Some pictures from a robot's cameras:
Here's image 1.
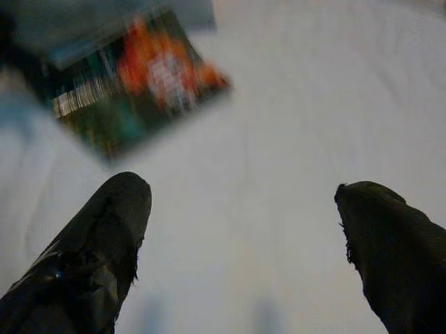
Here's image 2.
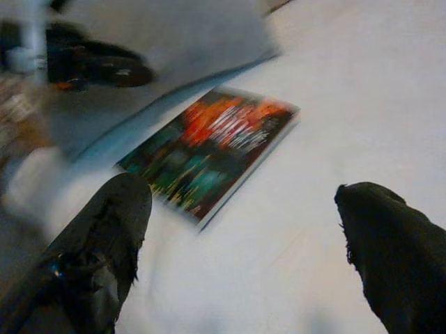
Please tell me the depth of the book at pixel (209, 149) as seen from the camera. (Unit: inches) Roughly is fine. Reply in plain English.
Looking through the camera, the book at pixel (209, 149) is about 14 inches away.
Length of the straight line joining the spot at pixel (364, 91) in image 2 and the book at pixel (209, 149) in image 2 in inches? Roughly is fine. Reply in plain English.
The segment joining the spot at pixel (364, 91) in image 2 and the book at pixel (209, 149) in image 2 has a length of 10 inches.
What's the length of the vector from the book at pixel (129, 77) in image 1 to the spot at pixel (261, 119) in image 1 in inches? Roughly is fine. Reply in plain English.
distance from the book at pixel (129, 77) in image 1 to the spot at pixel (261, 119) in image 1 is roughly 7 inches
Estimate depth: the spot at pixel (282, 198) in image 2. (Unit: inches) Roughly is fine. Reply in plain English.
The spot at pixel (282, 198) in image 2 appears at a camera distance of 12 inches.
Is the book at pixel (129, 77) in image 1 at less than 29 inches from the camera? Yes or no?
Yes.
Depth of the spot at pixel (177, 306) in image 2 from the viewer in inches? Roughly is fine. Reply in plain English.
The spot at pixel (177, 306) in image 2 appears at a camera distance of 10 inches.
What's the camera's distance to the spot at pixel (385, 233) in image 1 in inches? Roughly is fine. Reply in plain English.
The spot at pixel (385, 233) in image 1 is at a depth of 3 inches.
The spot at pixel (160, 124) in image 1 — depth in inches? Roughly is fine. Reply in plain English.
The picture puts the spot at pixel (160, 124) in image 1 at a depth of 12 inches.
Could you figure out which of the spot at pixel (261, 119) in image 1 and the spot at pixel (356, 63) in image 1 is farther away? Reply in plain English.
Comparing the spot at pixel (356, 63) in image 1 and the spot at pixel (261, 119) in image 1, the more distant object is the spot at pixel (356, 63) in image 1.
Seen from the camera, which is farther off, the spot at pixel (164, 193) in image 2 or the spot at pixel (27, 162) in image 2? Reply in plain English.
Of the spot at pixel (164, 193) in image 2 and the spot at pixel (27, 162) in image 2, the more remote from the camera is the spot at pixel (27, 162) in image 2.
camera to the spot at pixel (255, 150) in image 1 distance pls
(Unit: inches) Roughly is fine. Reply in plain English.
The spot at pixel (255, 150) in image 1 has a depth from the camera of 13 inches.
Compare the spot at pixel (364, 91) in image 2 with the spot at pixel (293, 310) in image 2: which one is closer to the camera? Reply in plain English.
Checking the spot at pixel (364, 91) in image 2 against the spot at pixel (293, 310) in image 2, the one with less depth is the spot at pixel (293, 310) in image 2.
